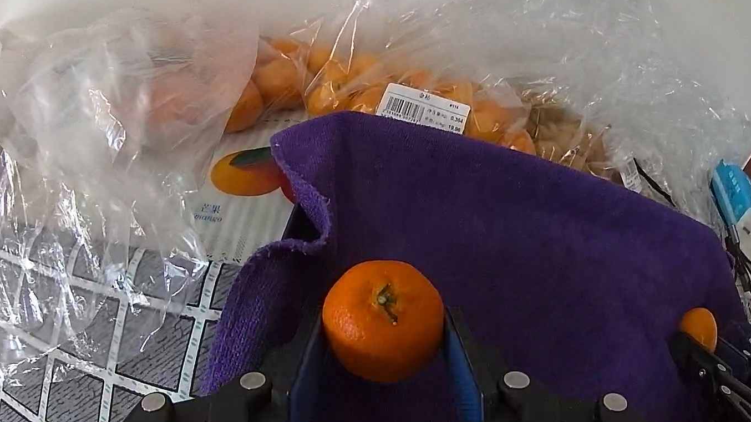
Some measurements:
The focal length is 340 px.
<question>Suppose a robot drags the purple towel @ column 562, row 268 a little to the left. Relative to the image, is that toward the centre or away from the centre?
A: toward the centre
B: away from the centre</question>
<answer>A</answer>
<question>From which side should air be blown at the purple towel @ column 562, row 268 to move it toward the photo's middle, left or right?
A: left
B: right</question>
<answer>B</answer>
